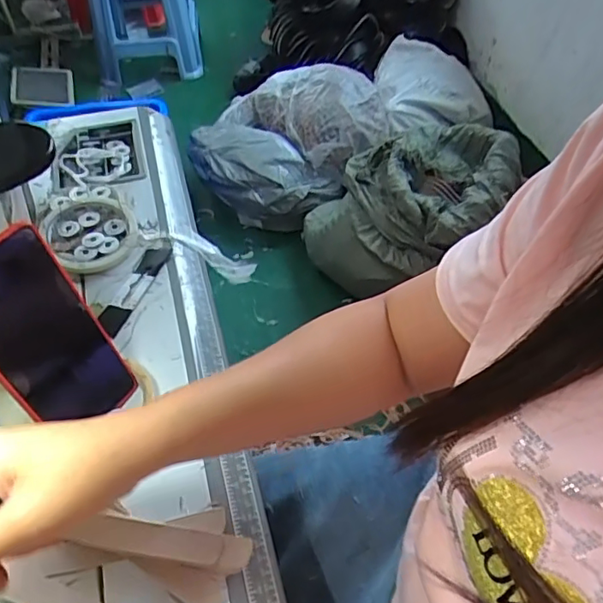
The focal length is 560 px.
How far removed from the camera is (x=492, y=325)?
11.64 inches

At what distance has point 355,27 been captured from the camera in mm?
1691

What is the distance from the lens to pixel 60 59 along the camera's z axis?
228.4 cm

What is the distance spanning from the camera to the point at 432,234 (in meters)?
1.15

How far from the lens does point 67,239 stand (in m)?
0.56

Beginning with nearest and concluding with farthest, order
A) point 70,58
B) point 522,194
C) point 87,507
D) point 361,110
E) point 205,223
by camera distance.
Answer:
point 87,507 < point 522,194 < point 361,110 < point 205,223 < point 70,58

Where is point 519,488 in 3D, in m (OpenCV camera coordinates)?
(0.097, 0.083, 0.249)

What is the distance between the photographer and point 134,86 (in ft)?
6.97

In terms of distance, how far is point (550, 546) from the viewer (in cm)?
23.1

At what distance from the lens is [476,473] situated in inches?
10.45

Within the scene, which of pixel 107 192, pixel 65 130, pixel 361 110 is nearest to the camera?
pixel 107 192

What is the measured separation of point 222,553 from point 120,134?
0.50 metres

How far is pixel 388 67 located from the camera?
66.40 inches

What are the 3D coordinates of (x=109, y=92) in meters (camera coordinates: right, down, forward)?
(-0.691, -0.752, 2.007)

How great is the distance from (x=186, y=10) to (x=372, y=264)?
1.24 m

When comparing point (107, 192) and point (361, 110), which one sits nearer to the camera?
point (107, 192)

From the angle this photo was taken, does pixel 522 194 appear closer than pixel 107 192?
Yes

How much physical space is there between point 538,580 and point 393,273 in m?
1.12

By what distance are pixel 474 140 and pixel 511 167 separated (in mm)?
173

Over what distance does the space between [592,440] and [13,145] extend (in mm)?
348

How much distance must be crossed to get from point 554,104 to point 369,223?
0.77 meters

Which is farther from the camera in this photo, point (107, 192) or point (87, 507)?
point (107, 192)

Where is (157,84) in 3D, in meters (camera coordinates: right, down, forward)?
(-0.558, -0.839, 2.158)
